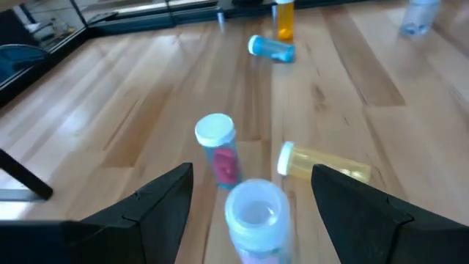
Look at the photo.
Which way should the end effector shift to line up with the yellow bottle near (298, 158), left or right?
=> Right.
Approach-axis distance from fingertips to the yellow bottle near (298, 158), please.
=> 6.9cm.
